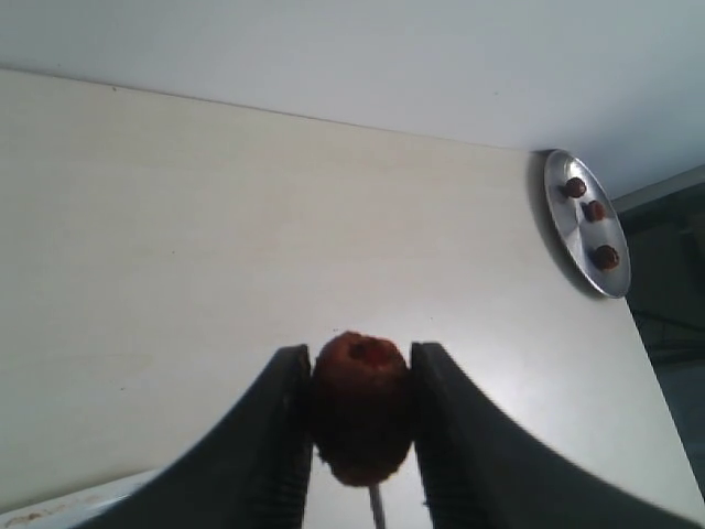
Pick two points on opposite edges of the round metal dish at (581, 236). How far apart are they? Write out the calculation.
Real span ≈ 20.4 cm
Opposite edges: (554, 151), (619, 297)
Apparent span = √((619 - 554)² + (297 - 151)²) = 160 px
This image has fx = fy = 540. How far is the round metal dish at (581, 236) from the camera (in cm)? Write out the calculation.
Distance = focal length · real span / apparent span = 540 · 20.4 / 160 = 68.8 cm
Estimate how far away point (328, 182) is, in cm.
41.3
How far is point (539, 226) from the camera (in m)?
0.636
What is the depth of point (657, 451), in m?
0.636
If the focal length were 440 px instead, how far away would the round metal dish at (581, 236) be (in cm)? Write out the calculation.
Distance = focal length · real span / apparent span = 440 · 20.4 / 160 = 56.1 cm
